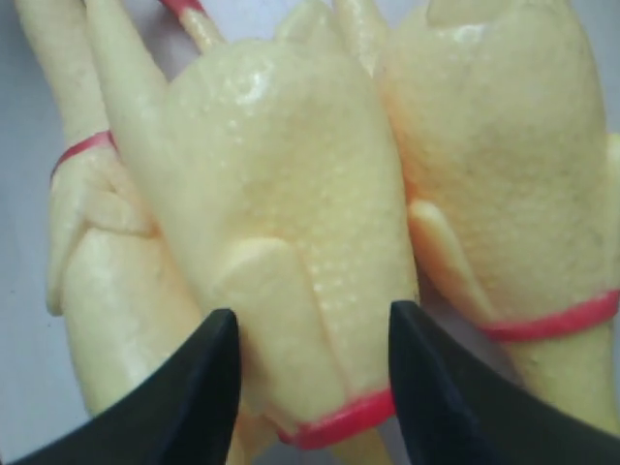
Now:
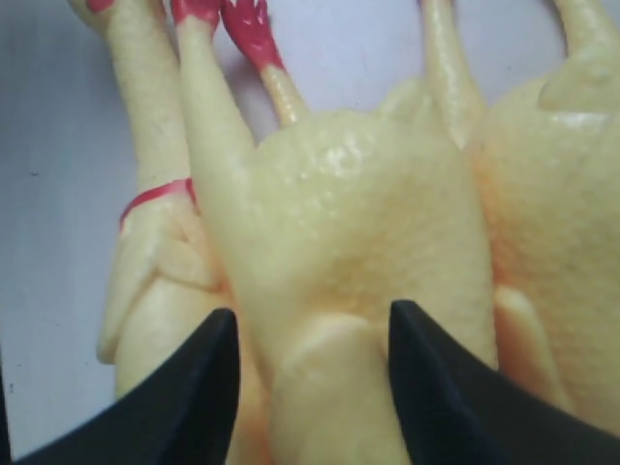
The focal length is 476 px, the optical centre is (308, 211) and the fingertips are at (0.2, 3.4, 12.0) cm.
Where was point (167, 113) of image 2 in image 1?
[82, 66]
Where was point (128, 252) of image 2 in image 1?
[57, 206]
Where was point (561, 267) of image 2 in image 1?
[461, 174]
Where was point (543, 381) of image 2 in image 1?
[460, 279]
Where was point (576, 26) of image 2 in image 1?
out of view
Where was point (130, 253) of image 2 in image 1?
[59, 207]
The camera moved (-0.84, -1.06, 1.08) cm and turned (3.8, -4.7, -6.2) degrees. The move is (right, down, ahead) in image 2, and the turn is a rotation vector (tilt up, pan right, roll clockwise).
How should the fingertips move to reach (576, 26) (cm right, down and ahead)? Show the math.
Same point in image 1: out of view, so can't triangulate
Depth by eye ≈ 19.4 cm
Right of the camera ≈ 10.8 cm
Down from the camera ≈ -7.4 cm
Offset = (right, down, depth) - fingertips = (10.8, -7.4, 19.4) - (0.2, 3.4, 12.0) = (10.6, -10.8, 7.4) cm
Between the fingers? no
